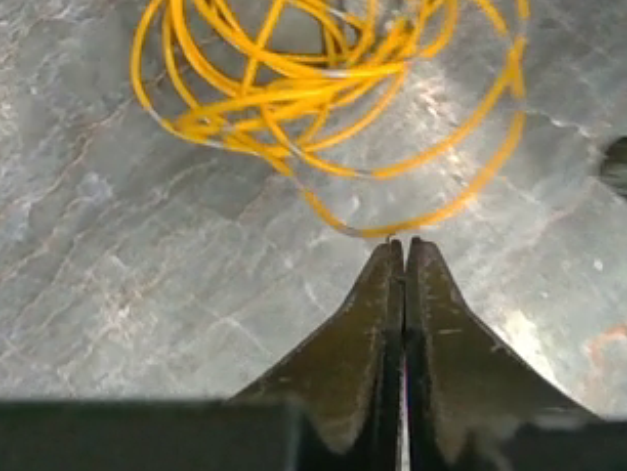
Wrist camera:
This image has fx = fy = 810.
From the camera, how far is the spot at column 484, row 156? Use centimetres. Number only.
18.5
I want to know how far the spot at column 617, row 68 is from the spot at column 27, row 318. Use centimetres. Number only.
14.4
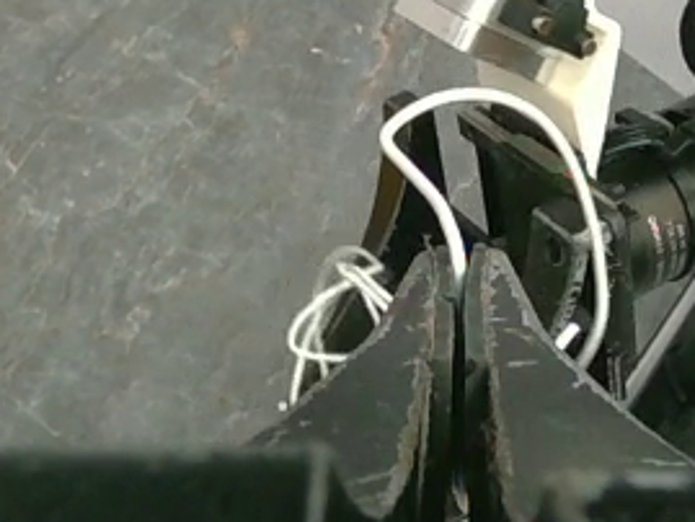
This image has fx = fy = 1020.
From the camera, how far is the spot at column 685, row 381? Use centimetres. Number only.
64.7
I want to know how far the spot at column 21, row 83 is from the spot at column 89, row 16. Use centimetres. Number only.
7.8
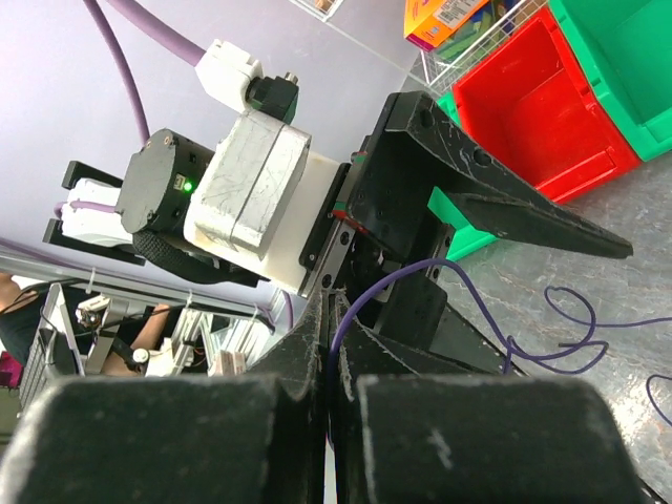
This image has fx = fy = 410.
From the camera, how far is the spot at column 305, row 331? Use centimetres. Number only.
10.6
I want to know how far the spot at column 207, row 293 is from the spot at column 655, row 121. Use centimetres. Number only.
73.6
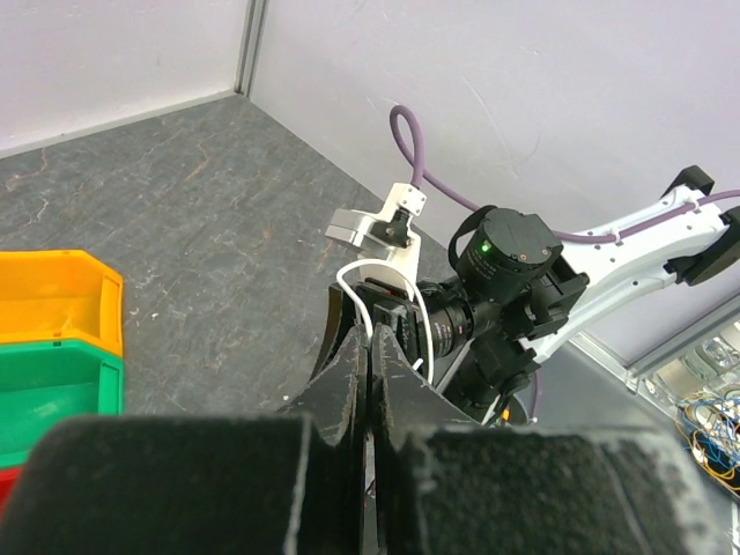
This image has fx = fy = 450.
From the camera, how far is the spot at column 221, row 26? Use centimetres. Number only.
87.6
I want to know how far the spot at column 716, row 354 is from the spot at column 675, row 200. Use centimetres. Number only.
49.2
